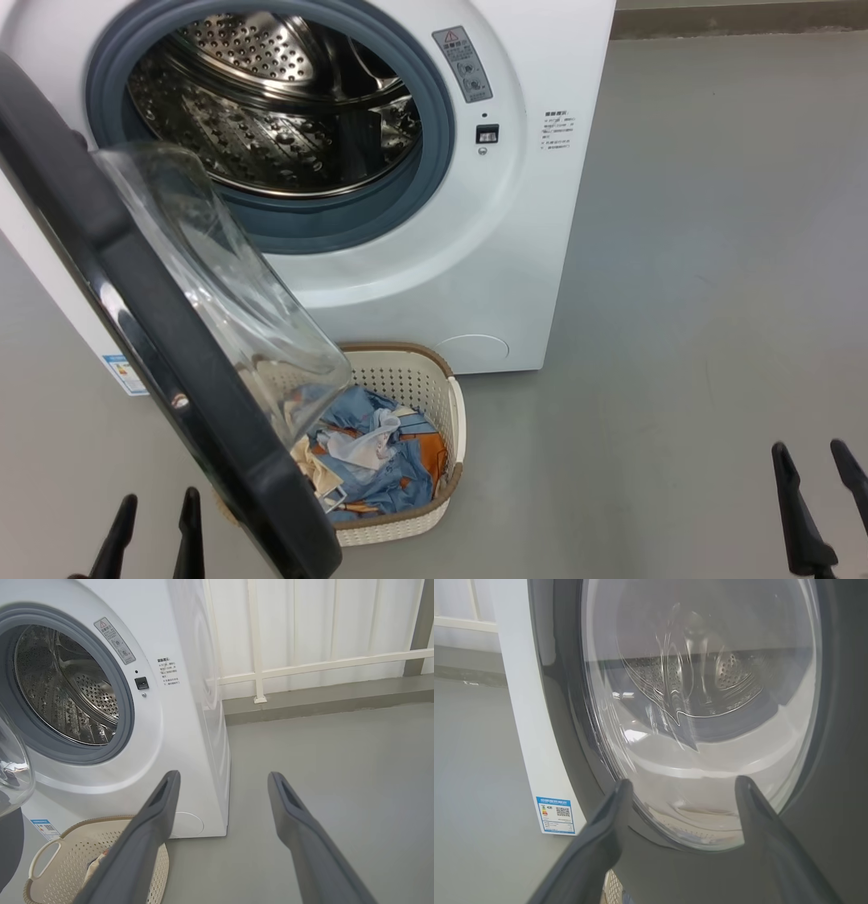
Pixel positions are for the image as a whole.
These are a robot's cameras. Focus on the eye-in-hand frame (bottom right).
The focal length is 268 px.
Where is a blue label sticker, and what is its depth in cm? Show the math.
Position in the image: (555, 814)
Edges: (540, 818), (573, 813)
Span in the image = √((573 − 540)² + (818 − 813)²) = 33 px
True span ≈ 7.1 cm
Distance from the camera = focal length × true span ÷ span in the image = 268 × 7.1 ÷ 33 = 57.7 cm
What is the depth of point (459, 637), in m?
1.136
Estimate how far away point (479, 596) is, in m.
1.002
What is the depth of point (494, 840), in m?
0.555
